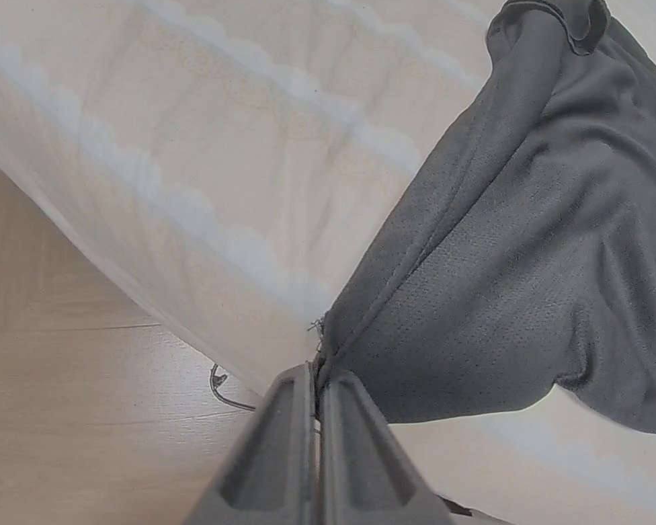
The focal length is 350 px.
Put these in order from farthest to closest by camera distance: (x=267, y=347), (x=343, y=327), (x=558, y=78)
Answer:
1. (x=558, y=78)
2. (x=267, y=347)
3. (x=343, y=327)

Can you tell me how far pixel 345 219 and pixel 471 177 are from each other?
0.055 metres

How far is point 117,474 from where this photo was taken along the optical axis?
16.68 inches

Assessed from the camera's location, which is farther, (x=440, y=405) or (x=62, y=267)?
(x=62, y=267)

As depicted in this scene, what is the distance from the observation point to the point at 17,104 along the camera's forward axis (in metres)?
0.126

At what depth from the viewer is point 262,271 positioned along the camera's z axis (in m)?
0.128

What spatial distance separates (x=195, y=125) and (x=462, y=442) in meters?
0.169

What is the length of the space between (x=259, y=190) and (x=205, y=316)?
0.191 ft

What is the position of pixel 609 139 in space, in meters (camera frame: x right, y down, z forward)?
(0.168, -0.065, 0.163)

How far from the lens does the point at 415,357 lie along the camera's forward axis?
0.121 metres

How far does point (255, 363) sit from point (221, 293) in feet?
0.117

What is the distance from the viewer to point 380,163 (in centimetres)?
14.3

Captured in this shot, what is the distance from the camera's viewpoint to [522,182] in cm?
14.3

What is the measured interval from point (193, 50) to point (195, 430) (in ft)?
1.619

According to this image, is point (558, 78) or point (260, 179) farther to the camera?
point (558, 78)

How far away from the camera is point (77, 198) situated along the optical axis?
141 millimetres

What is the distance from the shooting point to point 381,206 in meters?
0.139

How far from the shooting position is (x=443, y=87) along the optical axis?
0.165m

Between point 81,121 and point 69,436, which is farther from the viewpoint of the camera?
point 69,436

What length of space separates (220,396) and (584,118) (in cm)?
51.9

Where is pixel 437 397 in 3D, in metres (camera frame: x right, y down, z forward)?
(0.039, 0.050, 0.123)

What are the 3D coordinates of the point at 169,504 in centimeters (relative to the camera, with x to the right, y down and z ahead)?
(-22.2, 35.8, 43.5)

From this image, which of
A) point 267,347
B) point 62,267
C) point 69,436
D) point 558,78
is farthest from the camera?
point 62,267
